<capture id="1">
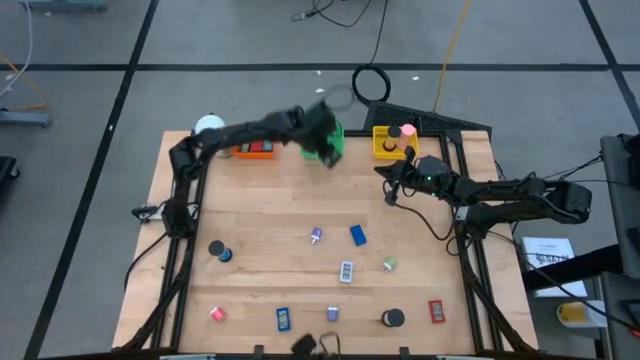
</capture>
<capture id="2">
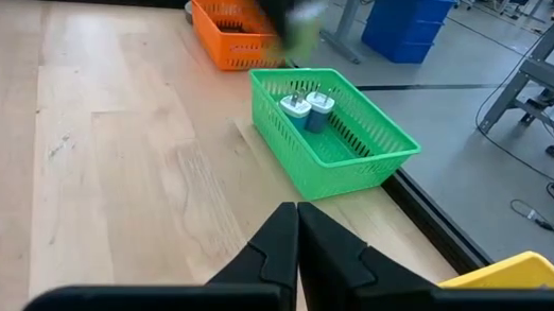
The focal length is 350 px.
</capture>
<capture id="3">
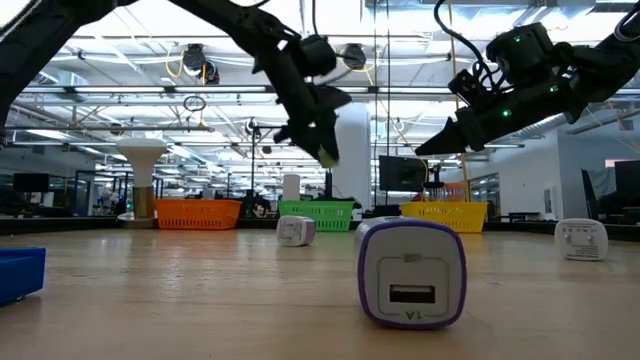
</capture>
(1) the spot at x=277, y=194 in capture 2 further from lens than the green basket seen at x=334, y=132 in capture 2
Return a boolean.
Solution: false
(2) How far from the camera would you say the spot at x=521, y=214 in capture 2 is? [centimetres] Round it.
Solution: About 178 cm from the camera.
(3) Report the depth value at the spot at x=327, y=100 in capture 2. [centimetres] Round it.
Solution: 38 cm, roughly.
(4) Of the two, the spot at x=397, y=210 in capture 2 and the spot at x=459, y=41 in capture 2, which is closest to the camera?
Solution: The nearer one is the spot at x=397, y=210 in capture 2.
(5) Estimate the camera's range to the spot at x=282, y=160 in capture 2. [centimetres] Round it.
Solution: It's about 33 cm away.
